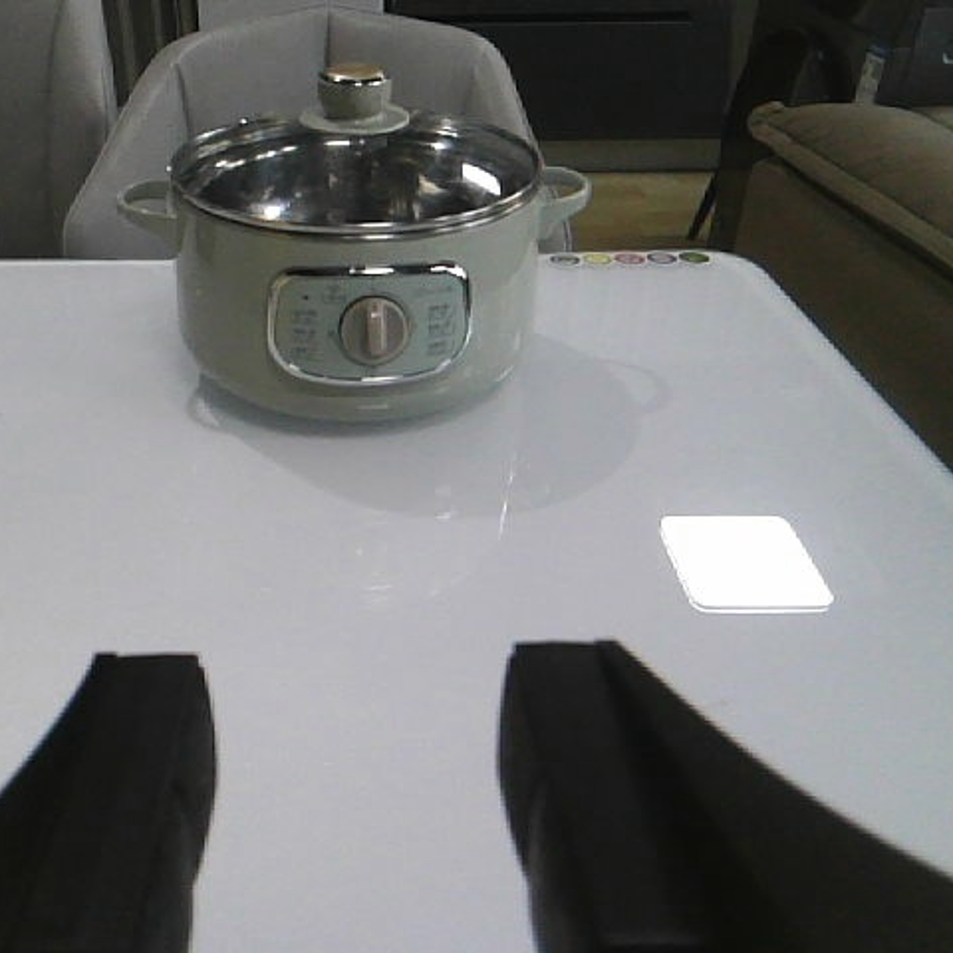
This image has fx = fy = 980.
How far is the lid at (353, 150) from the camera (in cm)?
64.1
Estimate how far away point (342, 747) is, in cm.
41.1
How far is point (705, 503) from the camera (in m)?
0.567
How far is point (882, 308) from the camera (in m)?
1.279
